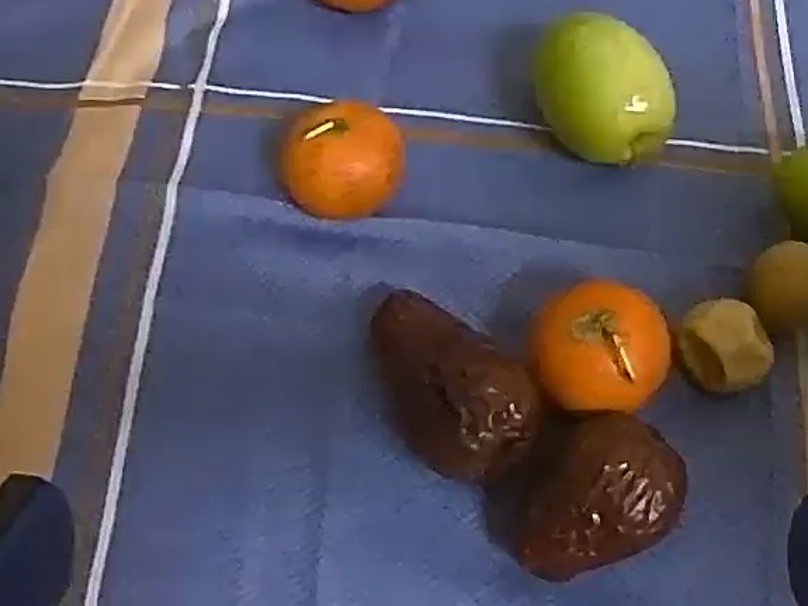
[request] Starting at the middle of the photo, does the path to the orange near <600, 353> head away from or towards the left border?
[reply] away from
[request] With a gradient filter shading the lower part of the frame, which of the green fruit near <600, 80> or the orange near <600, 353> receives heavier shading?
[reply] the orange
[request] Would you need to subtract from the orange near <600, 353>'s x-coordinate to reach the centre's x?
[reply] yes
